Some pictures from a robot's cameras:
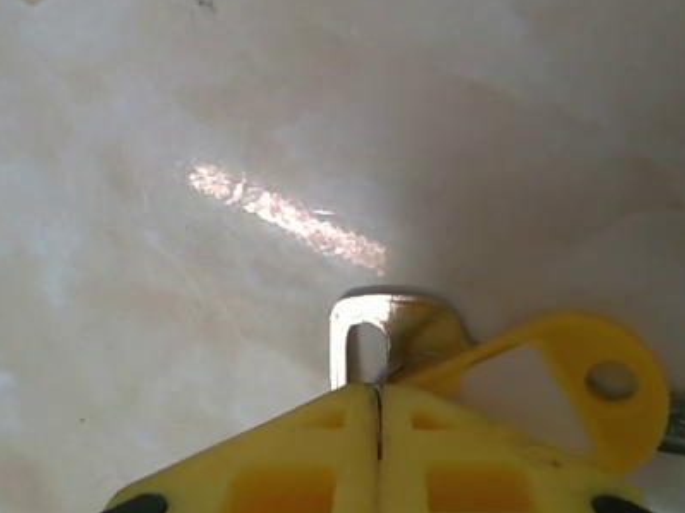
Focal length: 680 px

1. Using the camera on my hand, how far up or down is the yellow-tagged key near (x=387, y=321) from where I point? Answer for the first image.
Just 12mm up.
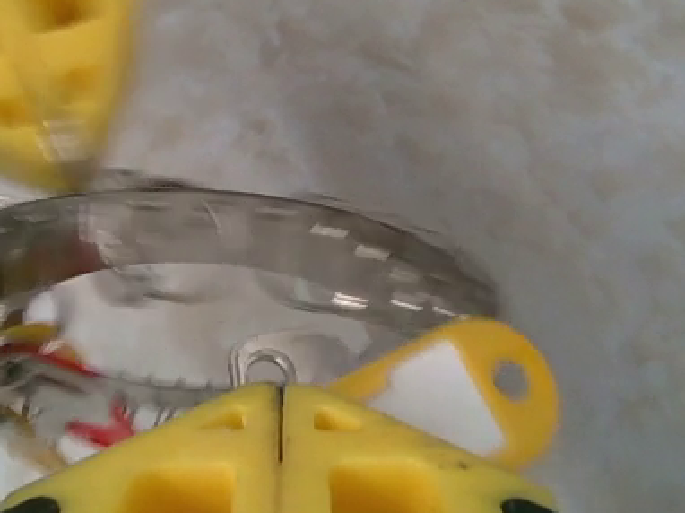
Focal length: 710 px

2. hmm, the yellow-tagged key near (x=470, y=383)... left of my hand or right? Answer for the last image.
It's right for the yellow-tagged key near (x=470, y=383).
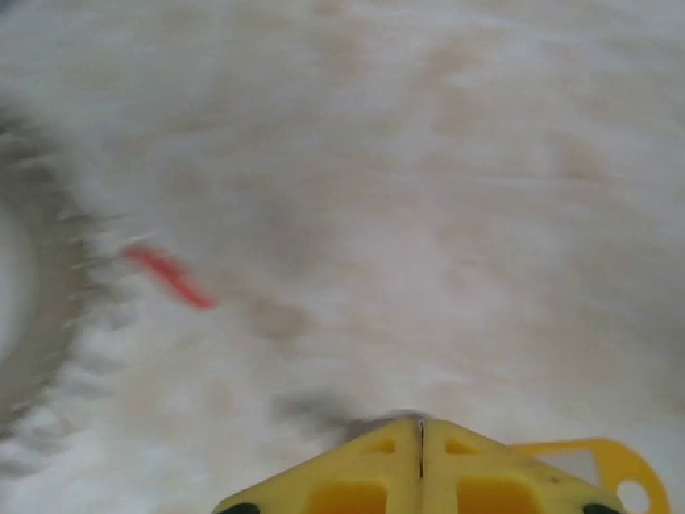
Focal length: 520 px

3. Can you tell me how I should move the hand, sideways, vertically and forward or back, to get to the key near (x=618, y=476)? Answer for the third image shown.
It's 89mm right, 119mm down and 96mm forward.
